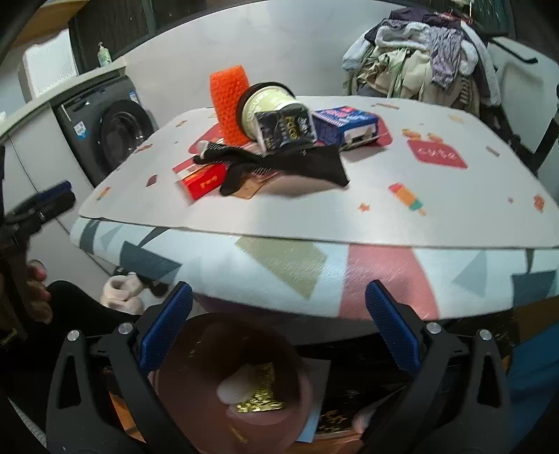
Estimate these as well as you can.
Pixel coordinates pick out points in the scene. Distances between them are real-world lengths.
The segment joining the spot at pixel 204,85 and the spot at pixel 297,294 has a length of 129.7cm.
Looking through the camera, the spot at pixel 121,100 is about 78.3cm away.
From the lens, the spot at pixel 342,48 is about 85.6cm away.
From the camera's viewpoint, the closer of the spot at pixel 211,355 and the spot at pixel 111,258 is the spot at pixel 111,258.
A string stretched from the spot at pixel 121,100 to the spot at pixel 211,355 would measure 125.5cm.
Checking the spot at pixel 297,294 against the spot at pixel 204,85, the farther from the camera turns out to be the spot at pixel 204,85.
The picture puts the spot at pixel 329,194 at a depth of 22.2cm.
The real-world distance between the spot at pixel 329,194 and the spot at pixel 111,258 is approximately 29.8cm.
